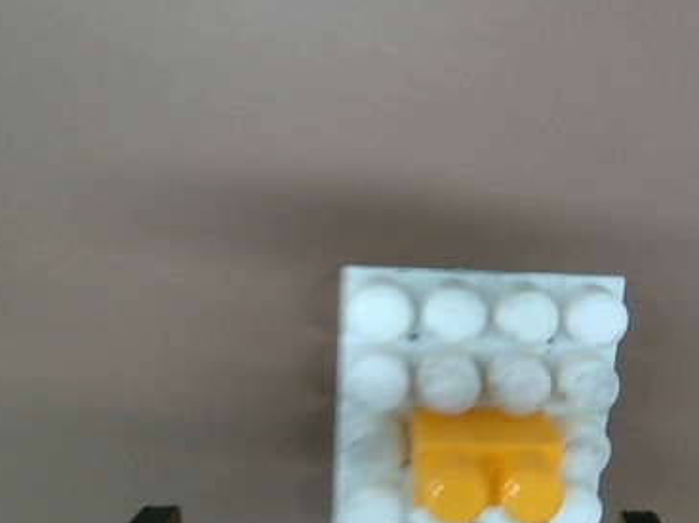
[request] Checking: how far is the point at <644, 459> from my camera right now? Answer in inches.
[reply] 13.9 inches.
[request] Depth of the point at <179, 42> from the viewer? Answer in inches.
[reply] 12.1 inches.
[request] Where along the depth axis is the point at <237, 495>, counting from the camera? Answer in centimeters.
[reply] 35.7 centimeters.
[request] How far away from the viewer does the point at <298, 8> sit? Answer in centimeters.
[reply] 30.3 centimeters.
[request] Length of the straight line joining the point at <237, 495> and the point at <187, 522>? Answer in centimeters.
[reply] 2.6 centimeters.
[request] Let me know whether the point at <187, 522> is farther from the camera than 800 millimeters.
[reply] No.
